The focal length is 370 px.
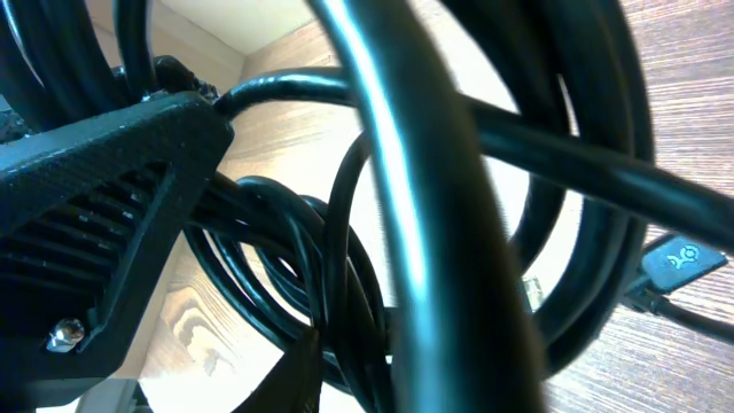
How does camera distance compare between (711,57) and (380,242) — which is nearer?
(711,57)

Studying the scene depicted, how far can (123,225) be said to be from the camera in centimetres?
7.9

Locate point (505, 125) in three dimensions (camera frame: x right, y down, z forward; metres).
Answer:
(0.020, -0.012, 0.053)

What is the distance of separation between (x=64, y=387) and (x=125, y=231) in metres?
0.044

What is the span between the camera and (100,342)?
3.51 inches

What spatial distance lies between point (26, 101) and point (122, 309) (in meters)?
0.049

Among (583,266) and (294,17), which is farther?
(294,17)

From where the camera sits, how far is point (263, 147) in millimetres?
696

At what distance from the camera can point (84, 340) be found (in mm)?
87

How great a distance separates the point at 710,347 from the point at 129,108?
0.287 metres

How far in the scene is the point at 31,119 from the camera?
6.9 centimetres

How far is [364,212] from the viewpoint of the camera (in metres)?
0.438

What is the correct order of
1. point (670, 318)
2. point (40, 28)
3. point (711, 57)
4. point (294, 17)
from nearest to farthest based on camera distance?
point (40, 28) → point (670, 318) → point (711, 57) → point (294, 17)

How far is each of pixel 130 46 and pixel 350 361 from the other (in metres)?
0.085

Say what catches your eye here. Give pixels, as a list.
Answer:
- cable strands (343, 264)
- logo (682, 258)

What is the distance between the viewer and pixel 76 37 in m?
0.064

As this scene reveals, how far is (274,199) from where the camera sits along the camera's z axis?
99 mm

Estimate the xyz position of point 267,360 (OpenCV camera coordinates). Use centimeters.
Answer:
(-12.6, 20.4, 48.9)
